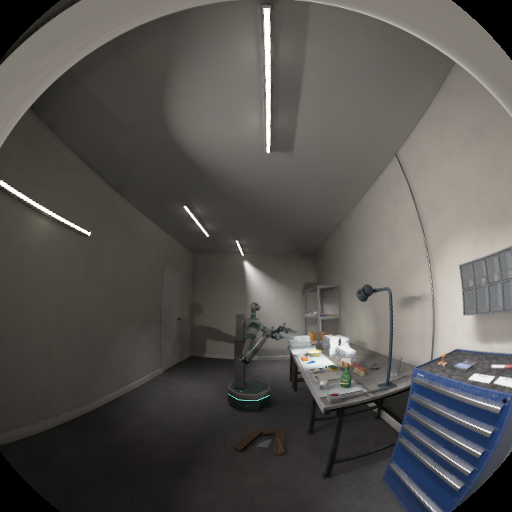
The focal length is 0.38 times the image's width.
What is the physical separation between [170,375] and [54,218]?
3.07 metres

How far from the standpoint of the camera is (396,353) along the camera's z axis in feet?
4.58

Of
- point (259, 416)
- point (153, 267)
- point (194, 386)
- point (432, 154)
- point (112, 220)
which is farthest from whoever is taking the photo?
point (153, 267)

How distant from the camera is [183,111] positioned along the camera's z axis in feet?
3.57

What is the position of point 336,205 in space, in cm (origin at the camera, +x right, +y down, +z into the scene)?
(112.3, -70.4, 248.9)

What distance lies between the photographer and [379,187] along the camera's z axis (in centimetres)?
178.8

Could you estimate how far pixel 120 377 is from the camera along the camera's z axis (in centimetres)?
178.6

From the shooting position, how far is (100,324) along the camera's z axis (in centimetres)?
166.4

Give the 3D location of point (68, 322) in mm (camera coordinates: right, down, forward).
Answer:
(-1846, 655, 1191)

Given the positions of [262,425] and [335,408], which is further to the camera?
[262,425]

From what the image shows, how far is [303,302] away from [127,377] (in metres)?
4.04

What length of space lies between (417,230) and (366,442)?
196.3 centimetres

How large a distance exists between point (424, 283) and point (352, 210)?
66.46 inches

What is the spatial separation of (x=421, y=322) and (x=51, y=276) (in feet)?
10.67

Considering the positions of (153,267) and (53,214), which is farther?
(153,267)

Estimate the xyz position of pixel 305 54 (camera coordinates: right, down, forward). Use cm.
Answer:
(28.9, -117.5, 66.5)

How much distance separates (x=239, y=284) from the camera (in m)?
4.79

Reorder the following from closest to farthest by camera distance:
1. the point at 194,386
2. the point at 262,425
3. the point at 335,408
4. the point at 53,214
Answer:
the point at 335,408 → the point at 53,214 → the point at 262,425 → the point at 194,386

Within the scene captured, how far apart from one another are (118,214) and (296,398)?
349.4 cm

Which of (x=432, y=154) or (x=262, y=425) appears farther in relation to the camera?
(x=262, y=425)

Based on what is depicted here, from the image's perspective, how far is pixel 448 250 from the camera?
34.97 inches

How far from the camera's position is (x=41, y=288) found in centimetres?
91.9

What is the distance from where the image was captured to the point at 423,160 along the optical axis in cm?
101.9
